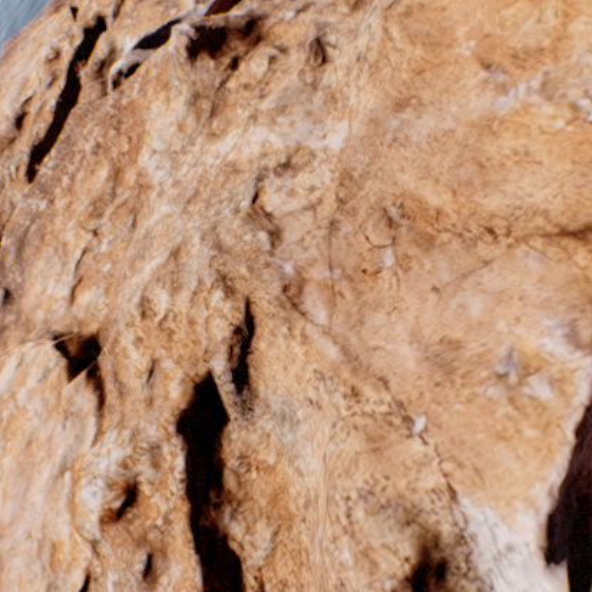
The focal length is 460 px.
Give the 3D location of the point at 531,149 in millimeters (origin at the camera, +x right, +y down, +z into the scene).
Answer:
(7133, -4417, 13387)

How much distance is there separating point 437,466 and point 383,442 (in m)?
1.41

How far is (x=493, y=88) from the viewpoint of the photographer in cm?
1474

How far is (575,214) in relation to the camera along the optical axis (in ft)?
38.0

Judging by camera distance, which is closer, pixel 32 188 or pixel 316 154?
pixel 316 154

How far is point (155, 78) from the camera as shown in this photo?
1216 inches

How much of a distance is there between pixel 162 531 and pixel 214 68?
76.7 feet

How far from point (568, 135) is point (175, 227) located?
637 inches

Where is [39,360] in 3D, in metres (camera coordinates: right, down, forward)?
(-12.26, 3.16, 23.42)

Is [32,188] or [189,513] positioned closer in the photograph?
[189,513]

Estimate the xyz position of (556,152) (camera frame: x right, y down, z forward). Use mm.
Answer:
(7522, -4120, 12654)

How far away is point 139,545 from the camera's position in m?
15.7

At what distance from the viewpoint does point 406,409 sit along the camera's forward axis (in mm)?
11071

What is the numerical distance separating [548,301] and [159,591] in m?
14.7

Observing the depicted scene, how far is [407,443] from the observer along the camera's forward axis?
35.1 ft

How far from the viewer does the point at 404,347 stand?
12.4 m

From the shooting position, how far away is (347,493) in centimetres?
1105

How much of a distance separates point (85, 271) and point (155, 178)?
21.7ft

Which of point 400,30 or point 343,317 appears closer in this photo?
point 343,317

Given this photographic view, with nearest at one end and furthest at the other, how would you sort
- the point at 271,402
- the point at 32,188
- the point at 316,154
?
the point at 271,402, the point at 316,154, the point at 32,188

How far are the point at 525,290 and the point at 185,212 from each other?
15.7m

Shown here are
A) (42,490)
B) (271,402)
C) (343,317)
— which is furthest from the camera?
(42,490)

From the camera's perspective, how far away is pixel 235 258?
16965mm
